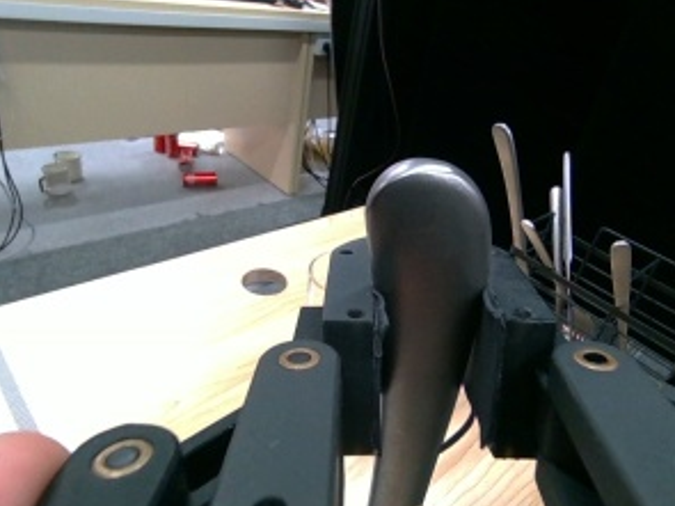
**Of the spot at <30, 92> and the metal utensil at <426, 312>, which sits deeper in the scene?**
the spot at <30, 92>

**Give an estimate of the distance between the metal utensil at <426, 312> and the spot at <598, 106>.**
~123.4 cm

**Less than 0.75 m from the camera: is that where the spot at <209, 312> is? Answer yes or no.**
yes

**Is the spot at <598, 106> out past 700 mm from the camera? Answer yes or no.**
yes

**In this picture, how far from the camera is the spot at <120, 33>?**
~146.9 cm

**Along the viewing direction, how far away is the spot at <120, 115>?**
~159.5 cm

